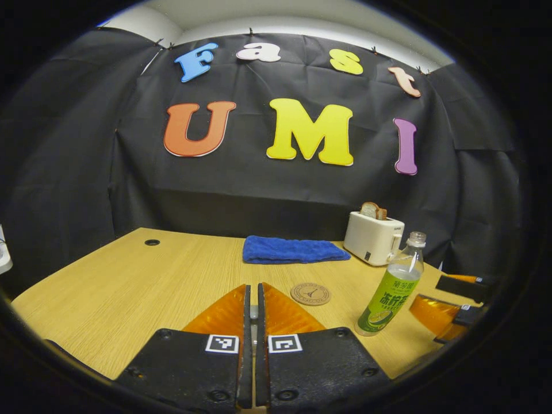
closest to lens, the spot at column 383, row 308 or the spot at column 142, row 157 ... the spot at column 383, row 308
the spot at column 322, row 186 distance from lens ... 66.0 cm
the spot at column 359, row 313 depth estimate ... 27.2 cm
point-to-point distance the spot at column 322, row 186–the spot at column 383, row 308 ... 53.3 cm
